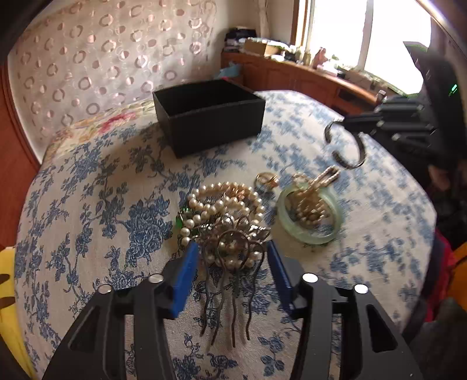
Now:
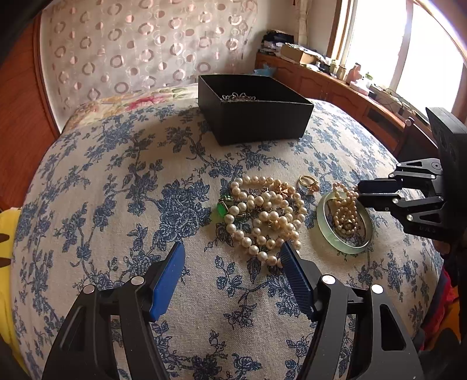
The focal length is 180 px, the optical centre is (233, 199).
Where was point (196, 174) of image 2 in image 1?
[157, 191]
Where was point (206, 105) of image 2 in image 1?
[162, 120]
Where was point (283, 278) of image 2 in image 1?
[246, 278]
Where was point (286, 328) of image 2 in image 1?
[255, 326]
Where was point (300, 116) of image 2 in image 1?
[253, 114]
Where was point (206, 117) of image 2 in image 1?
[164, 132]
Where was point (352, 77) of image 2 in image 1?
[319, 61]
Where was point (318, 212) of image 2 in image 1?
[279, 208]
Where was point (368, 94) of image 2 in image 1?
[336, 75]
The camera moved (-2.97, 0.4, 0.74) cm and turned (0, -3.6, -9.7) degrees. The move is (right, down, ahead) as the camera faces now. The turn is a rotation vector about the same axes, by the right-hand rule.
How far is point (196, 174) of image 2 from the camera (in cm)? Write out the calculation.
In image 1: (157, 191)
Lens distortion: too large to triangulate
Depth by eye ≈ 17.5 cm
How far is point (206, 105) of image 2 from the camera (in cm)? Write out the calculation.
In image 1: (162, 120)
Lens distortion: too large to triangulate
Depth by eye ≈ 21.7 cm
